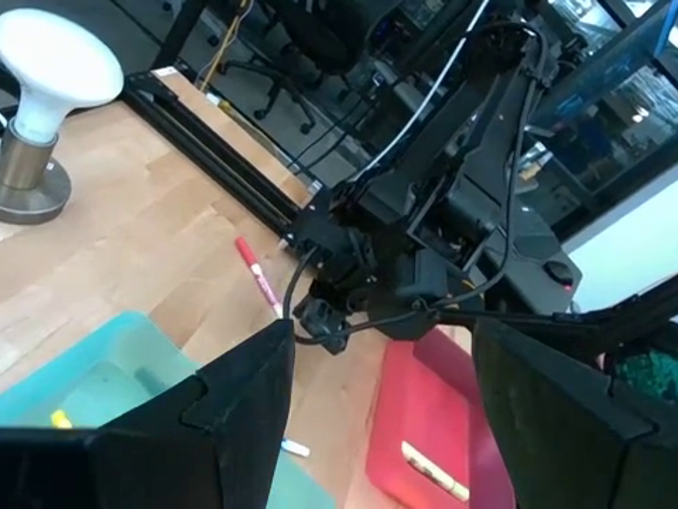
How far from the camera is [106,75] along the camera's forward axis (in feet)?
1.232

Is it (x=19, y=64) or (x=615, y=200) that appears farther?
(x=615, y=200)

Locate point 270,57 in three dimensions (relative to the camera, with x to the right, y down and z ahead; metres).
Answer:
(-0.475, -1.360, 3.149)

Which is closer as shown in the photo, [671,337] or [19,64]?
[19,64]

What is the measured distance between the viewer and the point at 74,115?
56.8cm

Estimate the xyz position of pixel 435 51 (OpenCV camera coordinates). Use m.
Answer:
(0.233, -0.490, 1.111)

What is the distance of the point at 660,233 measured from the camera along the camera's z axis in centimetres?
284.2

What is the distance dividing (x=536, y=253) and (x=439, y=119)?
82.3 centimetres

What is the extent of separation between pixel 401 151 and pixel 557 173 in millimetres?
3232

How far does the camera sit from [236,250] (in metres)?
0.614

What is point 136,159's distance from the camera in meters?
0.595

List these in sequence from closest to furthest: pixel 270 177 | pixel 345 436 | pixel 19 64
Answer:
pixel 19 64 → pixel 345 436 → pixel 270 177

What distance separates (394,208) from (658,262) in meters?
2.878

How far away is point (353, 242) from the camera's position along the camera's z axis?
0.529 m

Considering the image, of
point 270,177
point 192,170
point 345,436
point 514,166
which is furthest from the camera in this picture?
point 270,177

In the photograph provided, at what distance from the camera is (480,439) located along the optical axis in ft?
2.166

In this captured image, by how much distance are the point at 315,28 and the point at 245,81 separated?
0.560 meters

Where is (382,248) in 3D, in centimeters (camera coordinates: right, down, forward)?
(4.4, -0.7, 47.7)

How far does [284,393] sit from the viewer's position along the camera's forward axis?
3.74 inches

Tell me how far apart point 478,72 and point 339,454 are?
483mm

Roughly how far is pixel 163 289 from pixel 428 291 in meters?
0.285

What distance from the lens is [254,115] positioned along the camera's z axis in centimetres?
261.2

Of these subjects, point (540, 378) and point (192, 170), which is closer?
point (540, 378)
